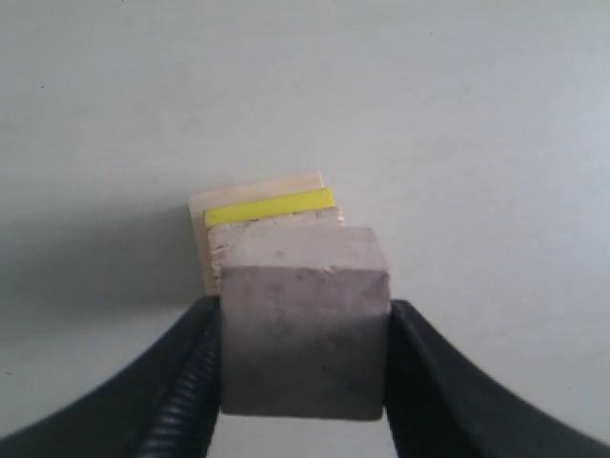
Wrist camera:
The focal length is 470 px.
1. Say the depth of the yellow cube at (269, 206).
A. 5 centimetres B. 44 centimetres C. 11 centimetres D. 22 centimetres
D
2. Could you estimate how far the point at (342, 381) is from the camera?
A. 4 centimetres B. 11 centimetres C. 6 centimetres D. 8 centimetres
D
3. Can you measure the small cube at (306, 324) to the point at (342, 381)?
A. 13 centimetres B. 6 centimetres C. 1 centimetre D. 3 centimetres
D
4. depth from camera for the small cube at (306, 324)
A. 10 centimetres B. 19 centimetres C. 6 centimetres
A
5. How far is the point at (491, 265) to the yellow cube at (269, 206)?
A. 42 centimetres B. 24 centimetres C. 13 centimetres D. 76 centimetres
B
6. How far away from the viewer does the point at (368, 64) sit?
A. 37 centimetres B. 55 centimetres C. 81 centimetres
A
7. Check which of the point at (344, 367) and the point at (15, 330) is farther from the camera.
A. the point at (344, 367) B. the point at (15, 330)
B
